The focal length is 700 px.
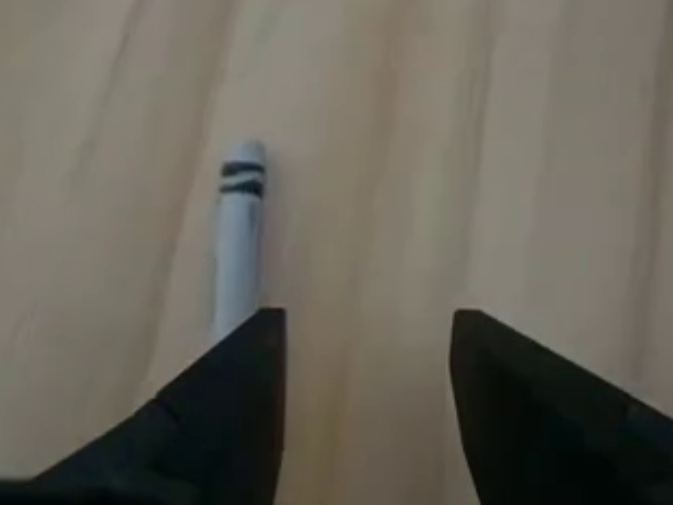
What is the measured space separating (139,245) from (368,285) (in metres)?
0.047

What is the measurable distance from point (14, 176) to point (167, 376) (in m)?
0.054

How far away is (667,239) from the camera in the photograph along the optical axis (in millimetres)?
139

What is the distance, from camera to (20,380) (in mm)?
136

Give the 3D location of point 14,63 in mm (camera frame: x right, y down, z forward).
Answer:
(-72, -42, 151)

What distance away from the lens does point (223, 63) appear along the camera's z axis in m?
0.150

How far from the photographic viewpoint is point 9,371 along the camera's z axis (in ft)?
0.447

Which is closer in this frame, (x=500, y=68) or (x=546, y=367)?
(x=546, y=367)

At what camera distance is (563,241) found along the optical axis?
140mm

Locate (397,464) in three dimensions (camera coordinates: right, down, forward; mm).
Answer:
(11, 39, 131)

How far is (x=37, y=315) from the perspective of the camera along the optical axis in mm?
139

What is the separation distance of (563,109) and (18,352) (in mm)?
121

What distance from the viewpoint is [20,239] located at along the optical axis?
0.142 m

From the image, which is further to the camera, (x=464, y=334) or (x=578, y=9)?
(x=578, y=9)

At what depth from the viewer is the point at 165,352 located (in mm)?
137

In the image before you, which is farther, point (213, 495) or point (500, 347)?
point (500, 347)

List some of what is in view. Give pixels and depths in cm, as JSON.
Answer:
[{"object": "grey crayon", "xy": [239, 239], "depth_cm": 13.9}]

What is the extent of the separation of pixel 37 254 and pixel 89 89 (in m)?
0.037
